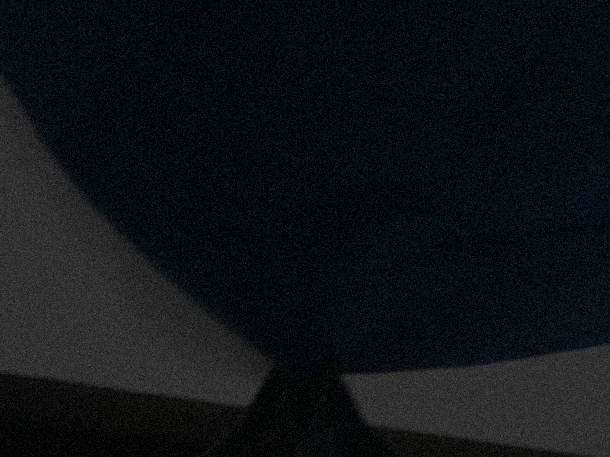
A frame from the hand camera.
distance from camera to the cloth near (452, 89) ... 116 millimeters
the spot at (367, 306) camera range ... 133 millimeters
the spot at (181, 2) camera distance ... 109 millimeters
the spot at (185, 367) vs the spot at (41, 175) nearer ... The spot at (41, 175)
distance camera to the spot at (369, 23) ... 111 millimeters
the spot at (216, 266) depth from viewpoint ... 129 millimeters
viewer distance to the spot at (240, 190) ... 124 millimeters
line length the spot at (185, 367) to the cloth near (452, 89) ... 74 millimeters
